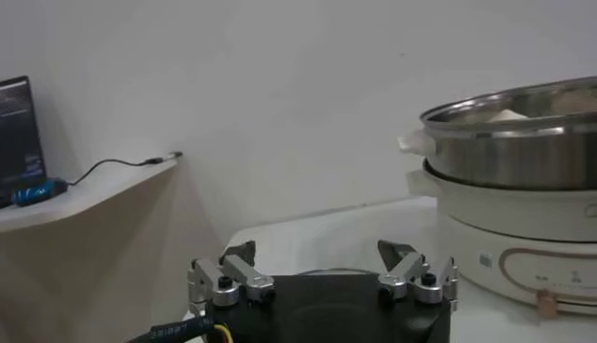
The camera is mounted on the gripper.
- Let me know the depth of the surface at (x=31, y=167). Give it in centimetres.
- 69.6 centimetres
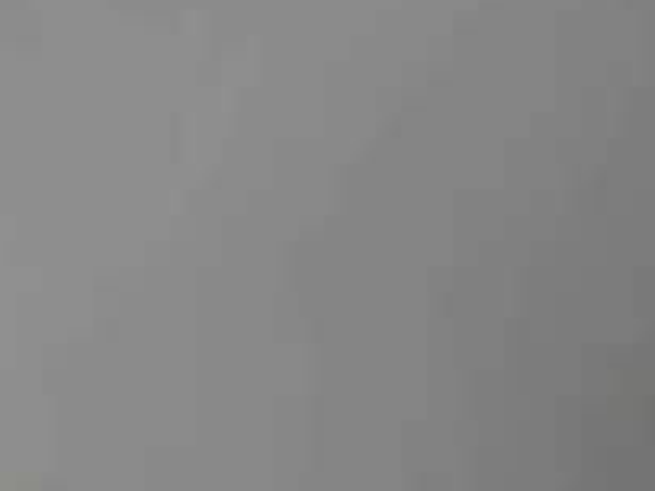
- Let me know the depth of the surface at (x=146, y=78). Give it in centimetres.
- 48.8 centimetres
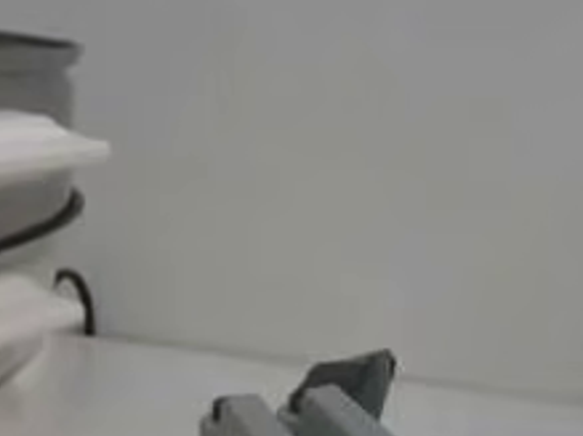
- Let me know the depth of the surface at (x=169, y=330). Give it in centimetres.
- 67.6 centimetres
